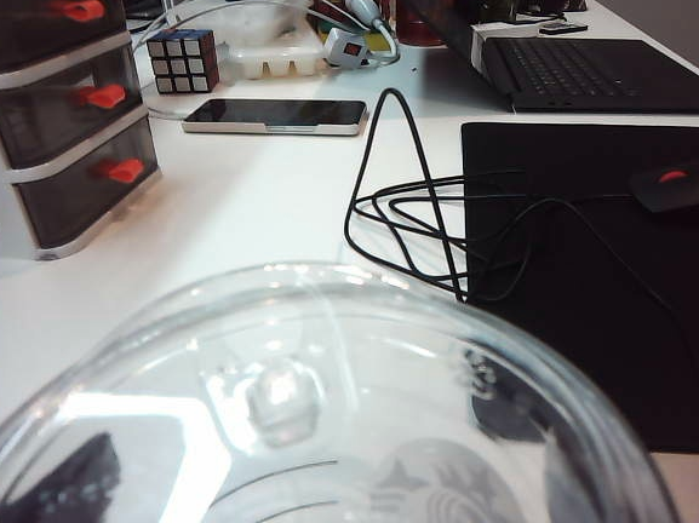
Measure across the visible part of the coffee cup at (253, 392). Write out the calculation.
Real size ≈ 23.2 cm
Endpoints: (35, 392), (602, 392)
Size in the image = 602 - 35 = 567 px
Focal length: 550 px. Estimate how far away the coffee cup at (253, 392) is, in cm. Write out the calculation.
Distance = focal length * real size / size in the image = 550 * 23.2 / 567 = 22.5 cm
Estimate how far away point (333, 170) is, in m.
0.430
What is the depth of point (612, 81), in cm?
59.3
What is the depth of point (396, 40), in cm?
85.7
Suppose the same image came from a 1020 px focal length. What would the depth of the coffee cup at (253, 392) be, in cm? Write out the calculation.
Distance = focal length * real size / size in the image = 1020 * 23.2 / 567 = 41.7 cm
